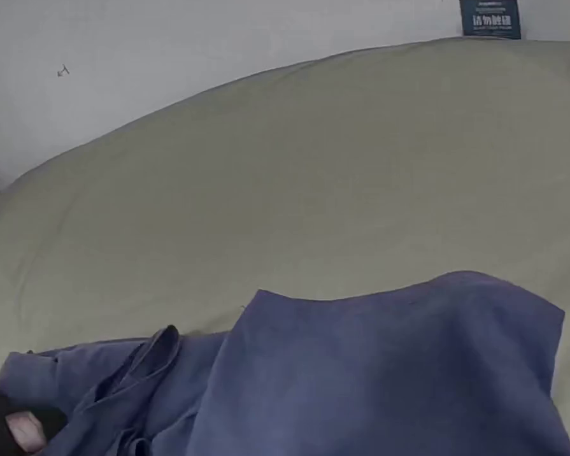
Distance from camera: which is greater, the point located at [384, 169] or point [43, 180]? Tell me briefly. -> That would be point [43, 180].
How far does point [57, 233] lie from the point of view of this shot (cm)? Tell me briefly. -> Point [57, 233] sits about 52.3 centimetres away.
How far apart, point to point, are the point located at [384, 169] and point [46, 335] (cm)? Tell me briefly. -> Best guess: 38.8 centimetres.
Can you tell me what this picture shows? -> It shows a rumpled piece of fabric lying on a broad, smooth surface with a curved edge, with a pale area and a small dark label beyond it.
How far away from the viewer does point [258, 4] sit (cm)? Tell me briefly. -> Looks like 91.0 centimetres.
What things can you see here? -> A blue piece of fabric with a strap, a curved olive-coloured surface, a pale background and a small dark label with writing on it.
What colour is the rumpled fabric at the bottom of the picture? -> It is a dark, muted blue.
